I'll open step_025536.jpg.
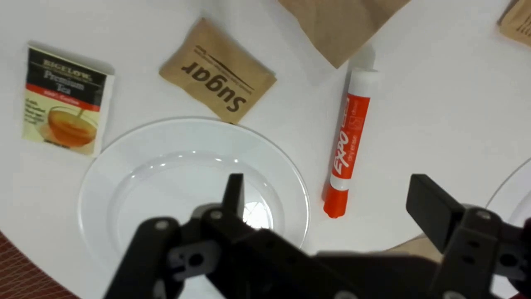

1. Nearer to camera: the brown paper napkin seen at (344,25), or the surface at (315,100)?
The brown paper napkin seen at (344,25).
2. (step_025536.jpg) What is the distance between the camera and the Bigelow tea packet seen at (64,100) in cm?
19.7 cm.
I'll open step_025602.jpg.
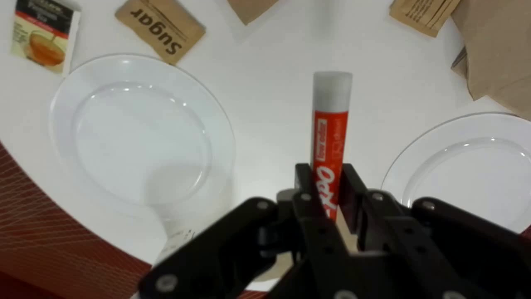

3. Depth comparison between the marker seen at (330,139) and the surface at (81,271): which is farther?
The surface at (81,271).
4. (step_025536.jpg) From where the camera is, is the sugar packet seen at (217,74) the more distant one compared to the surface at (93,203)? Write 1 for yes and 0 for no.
0
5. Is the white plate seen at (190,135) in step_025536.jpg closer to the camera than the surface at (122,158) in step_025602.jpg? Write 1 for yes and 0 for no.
1
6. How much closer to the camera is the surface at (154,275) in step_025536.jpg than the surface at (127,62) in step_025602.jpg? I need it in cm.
18.9 cm.
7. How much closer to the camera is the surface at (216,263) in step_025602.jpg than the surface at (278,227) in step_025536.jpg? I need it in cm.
17.1 cm.
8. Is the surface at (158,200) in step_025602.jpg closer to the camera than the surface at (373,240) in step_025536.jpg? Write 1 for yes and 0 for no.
0
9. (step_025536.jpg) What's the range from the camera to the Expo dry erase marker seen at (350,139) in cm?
21.5 cm.
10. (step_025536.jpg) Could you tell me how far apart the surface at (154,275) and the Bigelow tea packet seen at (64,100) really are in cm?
16.6 cm.
